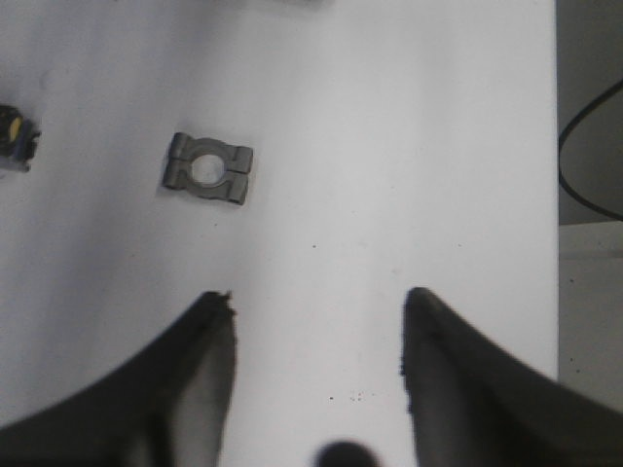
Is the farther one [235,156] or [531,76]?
[531,76]

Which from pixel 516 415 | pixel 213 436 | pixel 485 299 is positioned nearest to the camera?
pixel 516 415

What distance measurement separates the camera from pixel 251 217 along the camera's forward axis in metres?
0.32

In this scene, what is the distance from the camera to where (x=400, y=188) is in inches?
13.02

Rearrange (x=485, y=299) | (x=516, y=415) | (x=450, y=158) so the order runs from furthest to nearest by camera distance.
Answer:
(x=450, y=158) > (x=485, y=299) > (x=516, y=415)

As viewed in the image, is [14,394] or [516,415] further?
[14,394]

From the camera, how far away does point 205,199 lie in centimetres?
31.5

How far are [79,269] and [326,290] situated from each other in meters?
0.15

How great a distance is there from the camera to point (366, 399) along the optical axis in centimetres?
29.0

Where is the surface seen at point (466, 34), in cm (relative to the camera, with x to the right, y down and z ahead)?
(12.0, -13.8, 37.3)

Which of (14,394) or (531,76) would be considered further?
(531,76)

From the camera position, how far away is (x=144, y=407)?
0.231ft

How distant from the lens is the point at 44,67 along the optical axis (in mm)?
331

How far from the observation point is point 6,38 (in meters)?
0.34

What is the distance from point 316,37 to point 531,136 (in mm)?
174

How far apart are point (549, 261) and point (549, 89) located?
0.437 ft

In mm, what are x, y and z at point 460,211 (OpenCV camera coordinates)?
(102, 0, 330)

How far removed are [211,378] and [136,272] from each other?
0.712ft

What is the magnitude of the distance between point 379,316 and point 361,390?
0.05 metres

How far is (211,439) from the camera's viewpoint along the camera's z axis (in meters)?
0.10

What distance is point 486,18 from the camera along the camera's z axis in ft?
1.24

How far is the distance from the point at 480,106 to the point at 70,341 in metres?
0.32

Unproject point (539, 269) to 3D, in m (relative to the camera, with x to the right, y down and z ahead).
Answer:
(0.153, 0.039, 0.323)
